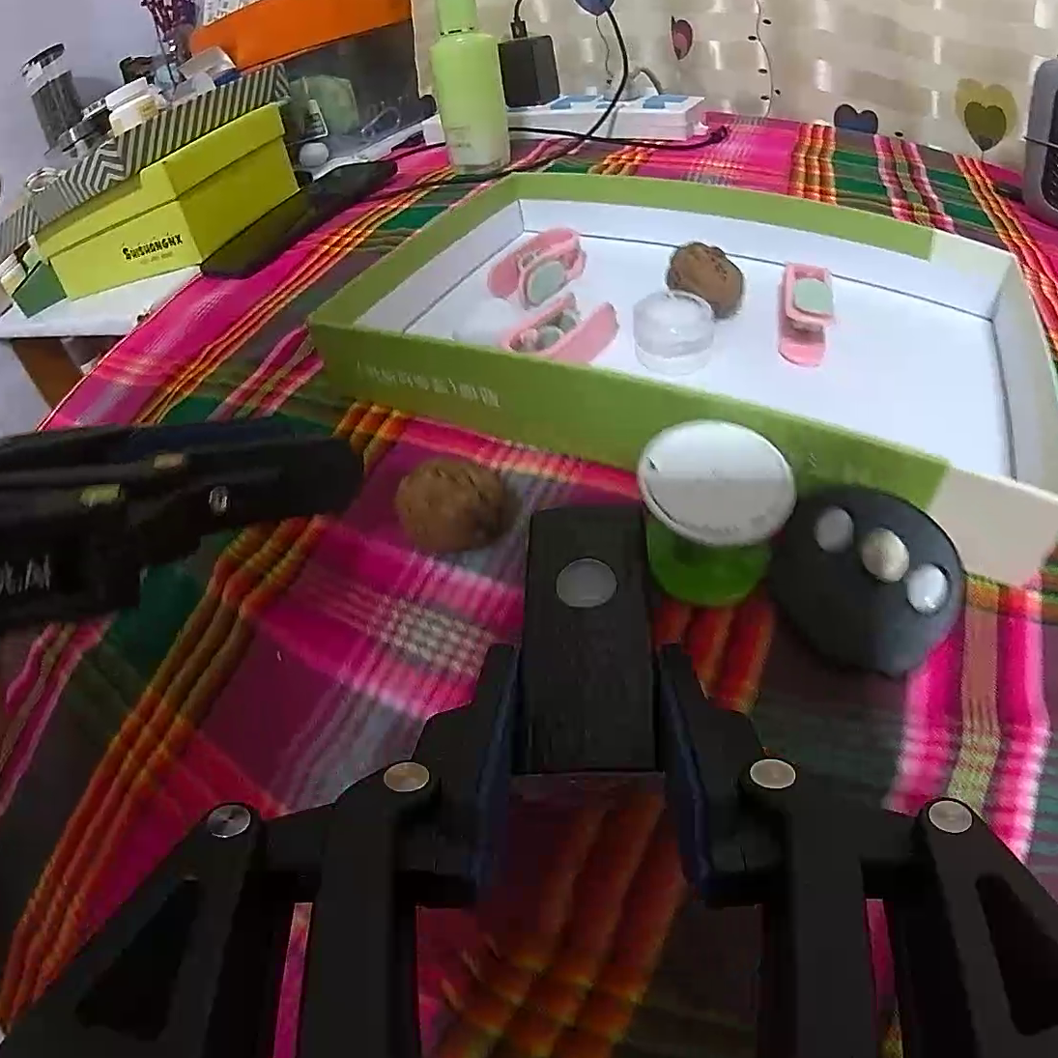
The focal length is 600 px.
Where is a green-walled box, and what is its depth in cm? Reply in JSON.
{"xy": [488, 378], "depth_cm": 16.7}
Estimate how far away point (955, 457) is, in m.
0.16
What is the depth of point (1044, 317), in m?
0.21
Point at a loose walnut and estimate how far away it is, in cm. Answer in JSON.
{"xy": [452, 505], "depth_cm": 14.8}
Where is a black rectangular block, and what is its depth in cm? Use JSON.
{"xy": [589, 640], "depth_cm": 11.5}
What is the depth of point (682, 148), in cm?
37.8
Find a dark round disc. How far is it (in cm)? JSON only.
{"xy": [872, 578], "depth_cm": 11.9}
